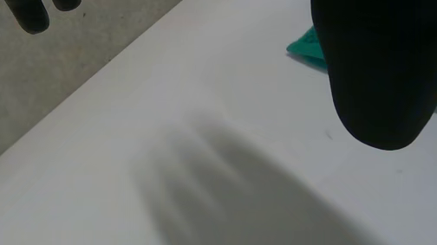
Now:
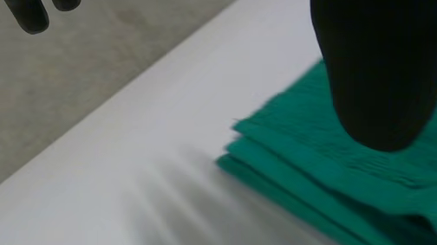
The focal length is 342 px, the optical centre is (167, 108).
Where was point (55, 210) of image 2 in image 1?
[127, 112]
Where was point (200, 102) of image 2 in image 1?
[265, 5]
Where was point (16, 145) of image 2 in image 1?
[73, 66]
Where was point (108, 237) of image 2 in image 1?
[191, 122]
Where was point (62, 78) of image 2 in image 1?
out of view
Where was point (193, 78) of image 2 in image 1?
out of view
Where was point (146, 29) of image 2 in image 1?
out of view
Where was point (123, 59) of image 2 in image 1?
out of view
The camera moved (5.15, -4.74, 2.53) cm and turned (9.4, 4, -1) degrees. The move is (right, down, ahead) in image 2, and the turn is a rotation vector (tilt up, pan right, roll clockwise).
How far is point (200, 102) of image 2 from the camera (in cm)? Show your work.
Same point in image 1: (265, 5)
Lens distortion: small
Corrected for the turn = (265, 5) rotated by (-9.4, -4, 1) degrees = (238, 66)
Disparity in x = 238 - 200 = 38 px
Pixels from centre = 238 - 167 = 71 px
Depth = (focal length · move right - pixels from centre · move ahead) / disparity = (342 · 5.15 - 71 · 2.53) / 38 = (1761.3 - 179.63) / 38 = 1581.67 / 38 = 41.6 cm
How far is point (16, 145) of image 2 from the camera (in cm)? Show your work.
Same point in image 1: (73, 66)
Lens distortion: small
Corrected for the turn = (73, 66) rotated by (-9.4, -4, 1) degrees = (48, 120)
Disparity in x = 48 - 16 = 32 px
Pixels from centre = 48 - 167 = -119 px
Depth = (focal length · move right - pixels from centre · move ahead) / disparity = (342 · 5.15 - (-119) · 2.53) / 32 = (1761.3 - (-301.07)) / 32 = 2062.37 / 32 = 64.4 cm
